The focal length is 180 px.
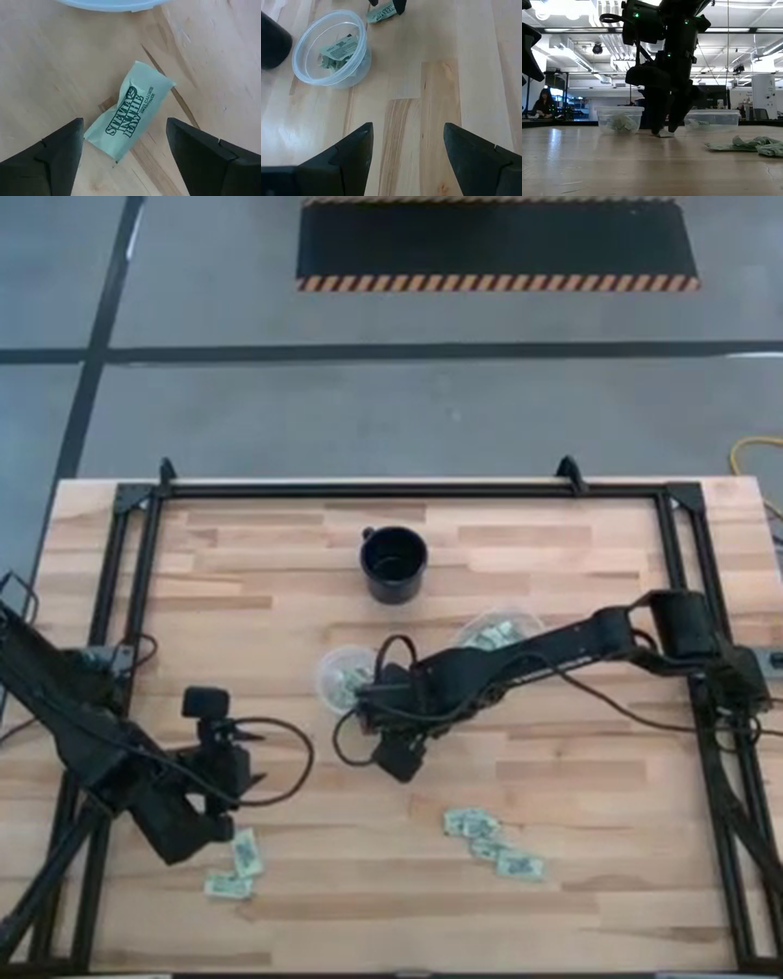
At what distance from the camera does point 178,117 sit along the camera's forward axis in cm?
11.6

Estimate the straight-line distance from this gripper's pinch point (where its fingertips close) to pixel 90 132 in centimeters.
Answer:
2.5

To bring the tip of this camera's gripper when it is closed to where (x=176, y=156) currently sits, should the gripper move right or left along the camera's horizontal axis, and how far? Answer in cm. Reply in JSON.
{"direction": "right", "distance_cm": 2.5}

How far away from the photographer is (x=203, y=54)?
111 millimetres

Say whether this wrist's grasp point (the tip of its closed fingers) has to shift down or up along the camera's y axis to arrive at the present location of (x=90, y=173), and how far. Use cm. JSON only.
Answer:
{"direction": "down", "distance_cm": 3.3}

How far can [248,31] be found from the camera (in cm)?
11.1

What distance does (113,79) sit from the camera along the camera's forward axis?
0.358 feet

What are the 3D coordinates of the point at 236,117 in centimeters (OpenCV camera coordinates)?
(6.6, 1.2, 11.9)

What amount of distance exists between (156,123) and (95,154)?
1.78 inches

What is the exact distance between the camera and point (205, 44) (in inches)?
4.33

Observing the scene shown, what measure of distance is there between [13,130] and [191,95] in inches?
4.60

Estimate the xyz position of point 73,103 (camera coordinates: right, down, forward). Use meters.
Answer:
(-0.036, 0.004, 0.109)

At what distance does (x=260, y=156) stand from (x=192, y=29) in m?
0.074

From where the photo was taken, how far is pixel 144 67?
0.352 feet

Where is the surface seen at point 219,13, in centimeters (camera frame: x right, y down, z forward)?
(5.1, -4.9, 10.8)

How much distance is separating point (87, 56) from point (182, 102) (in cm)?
6.6

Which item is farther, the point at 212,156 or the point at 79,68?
the point at 79,68

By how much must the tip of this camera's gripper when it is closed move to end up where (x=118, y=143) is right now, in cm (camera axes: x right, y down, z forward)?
(-0.7, 1.1, 0.3)

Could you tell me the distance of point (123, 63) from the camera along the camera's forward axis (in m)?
0.108

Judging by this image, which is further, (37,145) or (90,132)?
(90,132)

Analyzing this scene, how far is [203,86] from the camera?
0.114m

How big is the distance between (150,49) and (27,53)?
75 mm

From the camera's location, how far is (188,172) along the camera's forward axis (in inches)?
3.42

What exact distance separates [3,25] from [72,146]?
0.085 meters
